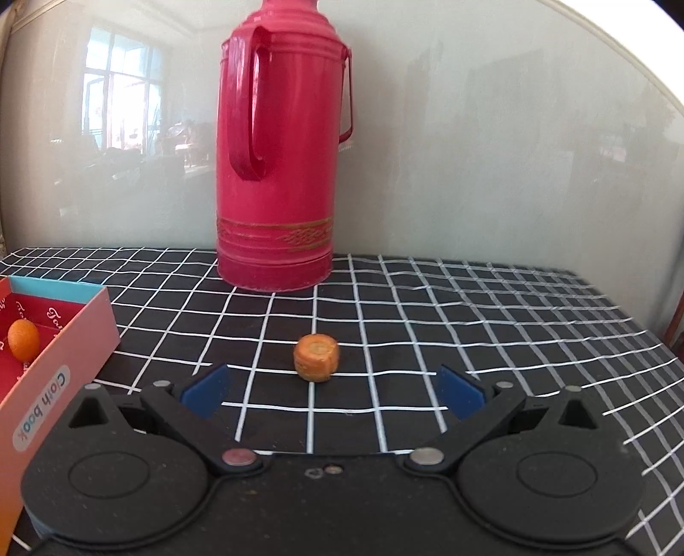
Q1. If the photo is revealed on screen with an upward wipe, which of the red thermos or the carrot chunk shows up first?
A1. the carrot chunk

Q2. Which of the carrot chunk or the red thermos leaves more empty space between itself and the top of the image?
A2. the carrot chunk

